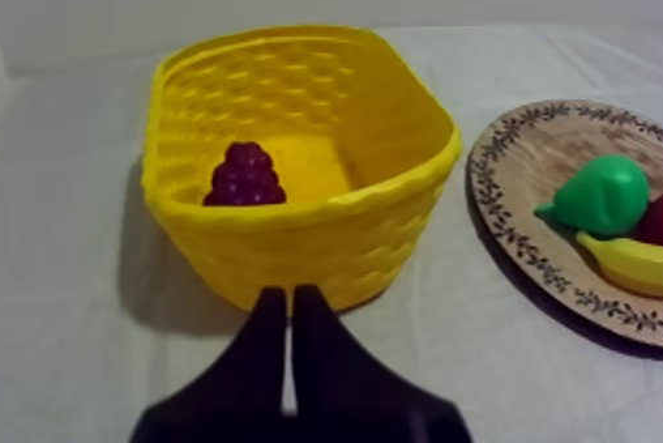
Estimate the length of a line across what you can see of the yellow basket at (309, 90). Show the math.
Physical size ≈ 17.5 cm
Opposite edges: (144, 167), (450, 167)
Apparent size = 450 − 144 = 306 px
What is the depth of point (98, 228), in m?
0.412
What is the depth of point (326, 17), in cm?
66.0
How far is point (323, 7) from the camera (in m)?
0.649
